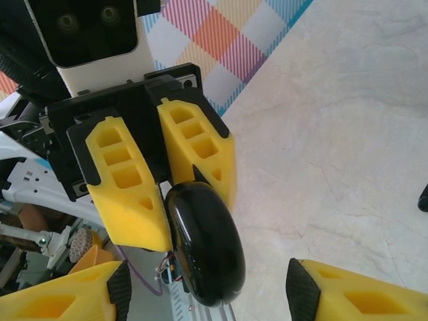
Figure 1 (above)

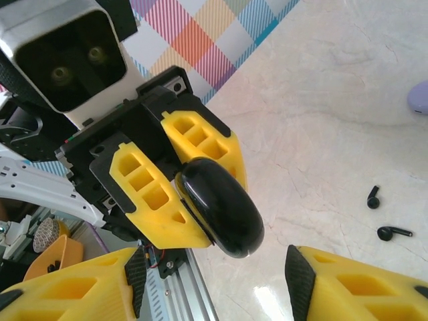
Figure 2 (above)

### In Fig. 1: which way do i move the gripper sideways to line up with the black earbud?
right

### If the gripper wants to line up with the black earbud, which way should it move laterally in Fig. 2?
right

